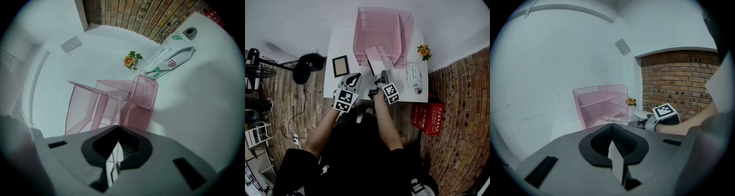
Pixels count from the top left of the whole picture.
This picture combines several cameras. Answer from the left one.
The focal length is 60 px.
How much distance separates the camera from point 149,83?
0.171 meters

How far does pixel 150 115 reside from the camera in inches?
6.78

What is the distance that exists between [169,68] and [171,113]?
11.5 cm

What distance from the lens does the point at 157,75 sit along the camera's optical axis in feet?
0.555

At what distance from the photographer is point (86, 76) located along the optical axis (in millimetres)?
463

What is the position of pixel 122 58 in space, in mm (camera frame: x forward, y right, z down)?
(511, 20, -389)

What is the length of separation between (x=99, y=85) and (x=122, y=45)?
16.12 inches

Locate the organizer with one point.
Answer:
(111, 103)

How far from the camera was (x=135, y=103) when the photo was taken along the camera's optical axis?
159 millimetres

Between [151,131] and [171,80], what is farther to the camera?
[151,131]

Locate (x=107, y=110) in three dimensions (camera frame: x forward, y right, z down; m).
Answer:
(0.471, -0.108, 0.106)

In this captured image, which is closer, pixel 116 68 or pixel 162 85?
pixel 162 85

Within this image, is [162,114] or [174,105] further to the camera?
[162,114]

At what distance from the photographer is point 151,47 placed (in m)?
0.401

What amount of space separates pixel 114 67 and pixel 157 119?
52.0 cm

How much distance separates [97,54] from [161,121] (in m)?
0.704

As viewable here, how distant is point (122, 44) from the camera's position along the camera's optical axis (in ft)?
1.298

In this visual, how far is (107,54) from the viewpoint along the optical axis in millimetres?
494

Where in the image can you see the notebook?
(119, 109)
